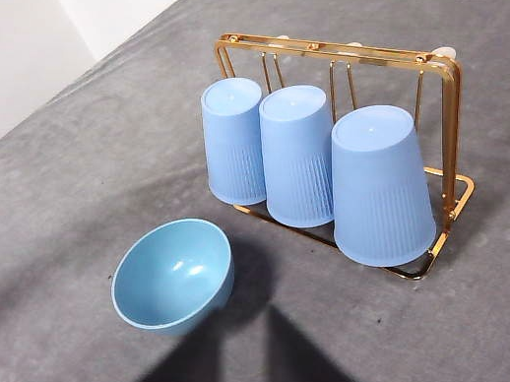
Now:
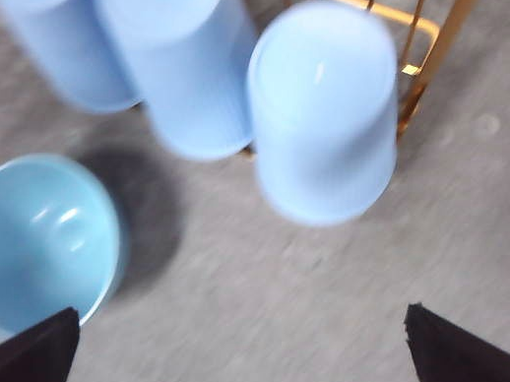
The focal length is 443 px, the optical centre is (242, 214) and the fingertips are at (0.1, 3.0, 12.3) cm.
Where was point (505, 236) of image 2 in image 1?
out of view
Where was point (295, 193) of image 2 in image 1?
[361, 233]
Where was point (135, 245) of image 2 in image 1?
[235, 298]
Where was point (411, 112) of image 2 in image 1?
[451, 224]
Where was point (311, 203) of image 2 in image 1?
[372, 245]
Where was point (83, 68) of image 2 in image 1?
[235, 164]
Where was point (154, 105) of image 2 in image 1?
[271, 185]
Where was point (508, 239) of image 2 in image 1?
out of view
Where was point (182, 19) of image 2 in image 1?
[299, 115]
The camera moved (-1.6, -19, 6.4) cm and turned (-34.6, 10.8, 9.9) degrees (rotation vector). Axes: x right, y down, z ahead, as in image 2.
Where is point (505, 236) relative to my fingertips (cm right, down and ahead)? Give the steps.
Same point in image 1: out of view, so can't triangulate
Depth ≈ 28.0 cm
Right of the camera = (x − centre x) × depth / focal length = (505 − 242) × 28.0 / 443 = 16.6 cm
Down from the camera = (y − centre y) × depth / focal length = (236 − 214) × 28.0 / 443 = 1.4 cm
Offset = (right, down, depth) − fingertips = (16.6, 1.4, 28.0) − (0.1, 3.0, 12.3) = (16.5, -1.6, 15.7) cm
Is that point where the fingertips would close? no
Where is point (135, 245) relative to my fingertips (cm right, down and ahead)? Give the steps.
Same point in image 1: (235, 298)
Lens distortion: small
With the camera's turn undone = (235, 298) rotated by (34.6, -10.8, -9.9) degrees = (135, 26)
Parallax in y = 26 − 245 = -219 px
Pixels from centre = 26 − 214 = -188 px
Depth = (focal length × move down − pixels from centre × move ahead) / parallax = (443 × (-19) − (-188) × 6.4) / (-219) = (-8417 − (-1203.2)) / (-219) = -7213.8 / (-219) = 32.9 cm
Right of the camera = (x − centre x) × depth / focal length = (135 − 242) × 32.9 / 443 = -7.9 cm
Down from the camera = (y − centre y) × depth / focal length = (245 − 214) × 32.9 / 443 = 2.3 cm
Offset = (right, down, depth) − fingertips = (-7.9, 2.3, 32.9) − (0.1, 3.0, 12.3) = (-8.0, -0.7, 20.6) cm
Is that point where the fingertips would close? no
